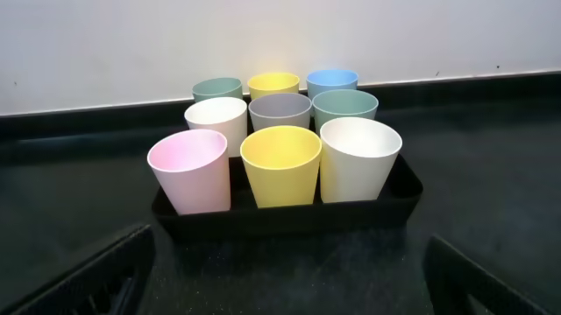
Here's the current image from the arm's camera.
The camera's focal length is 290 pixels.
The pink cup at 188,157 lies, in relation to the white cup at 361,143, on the left side of it in the image.
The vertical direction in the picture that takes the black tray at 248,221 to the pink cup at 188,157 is up.
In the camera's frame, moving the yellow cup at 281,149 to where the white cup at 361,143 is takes 7.9 cm right, 0.6 cm up and 0.5 cm back.
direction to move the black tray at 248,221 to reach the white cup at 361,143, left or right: right
